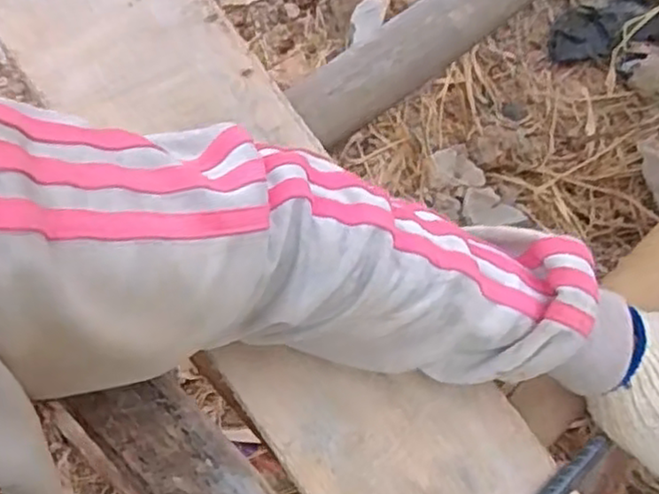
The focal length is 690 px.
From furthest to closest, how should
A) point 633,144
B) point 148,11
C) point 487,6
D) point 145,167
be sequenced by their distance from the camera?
point 633,144 > point 487,6 > point 148,11 > point 145,167

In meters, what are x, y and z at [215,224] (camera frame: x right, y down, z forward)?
(-0.052, -0.009, 0.312)

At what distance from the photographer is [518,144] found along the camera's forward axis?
1.867 m

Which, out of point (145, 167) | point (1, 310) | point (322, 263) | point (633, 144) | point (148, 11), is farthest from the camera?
point (633, 144)

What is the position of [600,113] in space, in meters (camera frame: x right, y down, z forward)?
(0.642, -0.307, 1.900)

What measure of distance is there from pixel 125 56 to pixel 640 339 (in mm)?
406

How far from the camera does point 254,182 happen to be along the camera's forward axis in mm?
334

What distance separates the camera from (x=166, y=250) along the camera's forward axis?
292mm

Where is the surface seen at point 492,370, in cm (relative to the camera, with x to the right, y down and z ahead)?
(9.4, 7.5, 42.6)

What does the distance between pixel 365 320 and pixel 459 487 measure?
0.456 ft

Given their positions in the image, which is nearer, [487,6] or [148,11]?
[148,11]

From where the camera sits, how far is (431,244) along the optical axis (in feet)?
1.304

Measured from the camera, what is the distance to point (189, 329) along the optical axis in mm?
317

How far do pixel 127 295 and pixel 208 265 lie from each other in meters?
0.046

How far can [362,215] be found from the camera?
378mm

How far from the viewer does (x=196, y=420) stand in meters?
0.428

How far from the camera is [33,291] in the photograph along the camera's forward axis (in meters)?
0.225

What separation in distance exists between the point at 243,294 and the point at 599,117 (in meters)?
1.737

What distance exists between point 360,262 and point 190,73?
24.7 centimetres

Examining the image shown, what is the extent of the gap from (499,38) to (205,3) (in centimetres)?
154.7

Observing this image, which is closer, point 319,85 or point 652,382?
point 652,382

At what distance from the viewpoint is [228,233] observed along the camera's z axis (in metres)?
0.317

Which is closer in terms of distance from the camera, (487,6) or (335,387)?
(335,387)
